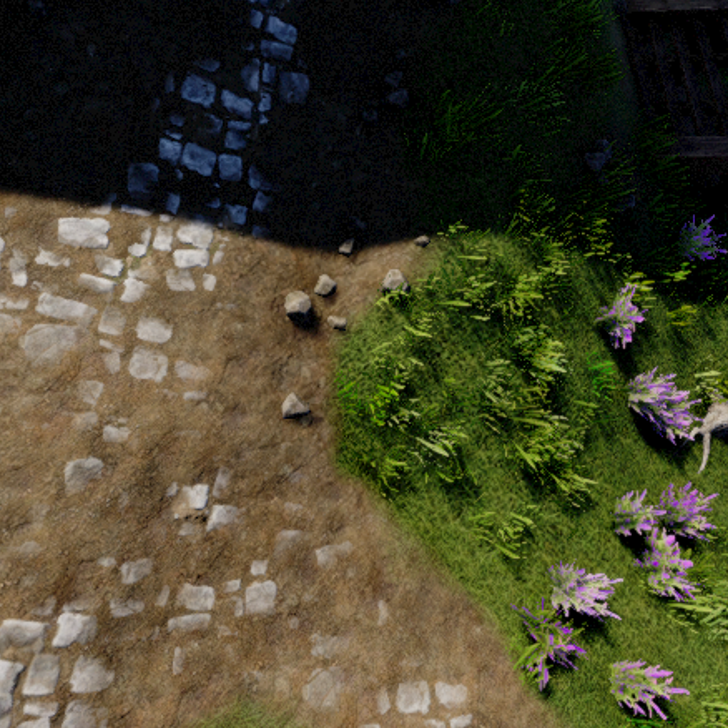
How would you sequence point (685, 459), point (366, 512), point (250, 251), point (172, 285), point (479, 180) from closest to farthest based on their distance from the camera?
point (172, 285) < point (250, 251) < point (366, 512) < point (479, 180) < point (685, 459)

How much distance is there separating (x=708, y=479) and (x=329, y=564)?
19.0ft

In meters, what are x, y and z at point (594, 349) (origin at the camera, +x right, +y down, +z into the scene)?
(2.96, -0.23, 6.96)

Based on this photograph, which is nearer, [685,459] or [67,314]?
[67,314]

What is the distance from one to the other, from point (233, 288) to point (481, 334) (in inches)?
113

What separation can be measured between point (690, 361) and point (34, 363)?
8.38 meters

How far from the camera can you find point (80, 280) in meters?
4.67

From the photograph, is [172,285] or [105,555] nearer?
[105,555]

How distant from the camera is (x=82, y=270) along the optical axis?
4684 mm

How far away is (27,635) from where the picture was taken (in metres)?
4.27

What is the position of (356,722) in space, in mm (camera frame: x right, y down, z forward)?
(-78, 3138, 5150)

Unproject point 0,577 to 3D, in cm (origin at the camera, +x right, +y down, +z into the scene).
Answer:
(-279, 160, 423)

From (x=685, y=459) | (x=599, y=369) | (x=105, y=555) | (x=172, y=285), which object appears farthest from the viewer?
(x=685, y=459)

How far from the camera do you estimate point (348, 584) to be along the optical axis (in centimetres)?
547

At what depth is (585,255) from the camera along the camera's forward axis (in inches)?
263

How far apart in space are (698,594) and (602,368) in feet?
9.71

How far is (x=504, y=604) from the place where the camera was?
19.8ft

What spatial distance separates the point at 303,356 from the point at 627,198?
202 inches

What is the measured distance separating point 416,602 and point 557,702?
66.6 inches

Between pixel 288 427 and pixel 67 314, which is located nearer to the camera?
pixel 67 314

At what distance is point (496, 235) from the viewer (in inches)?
246

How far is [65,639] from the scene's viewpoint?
4375mm

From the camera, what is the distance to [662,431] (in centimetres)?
766
